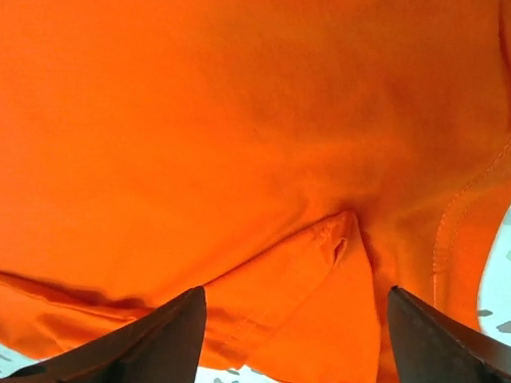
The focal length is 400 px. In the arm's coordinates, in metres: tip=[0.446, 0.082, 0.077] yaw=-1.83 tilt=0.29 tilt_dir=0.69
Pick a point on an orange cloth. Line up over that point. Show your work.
Orange cloth: pixel (298, 155)
Going straight down, the gripper lands at: (326, 202)
Offset right in the image ~ -0.014 m
Offset up in the image ~ 0.024 m
Image right, in the arm's axes = (cos(yaw), sin(yaw)) = (cos(-1.83), sin(-1.83)) = (-0.256, -0.967)
Image up, in the arm's axes = (-sin(yaw), cos(yaw)) = (0.967, -0.256)
Move = offset right * image right + offset up * image up = -0.014 * (-0.256, -0.967) + 0.024 * (0.967, -0.256) = (0.027, 0.007) m
New position = tip + move = (0.446, 0.082) + (0.027, 0.007) = (0.473, 0.089) m
Distance to move = sqrt(0.027**2 + 0.007**2) = 0.028 m
Lined up before moving (within 0.02 m)? 0.028 >= 0.02, so no
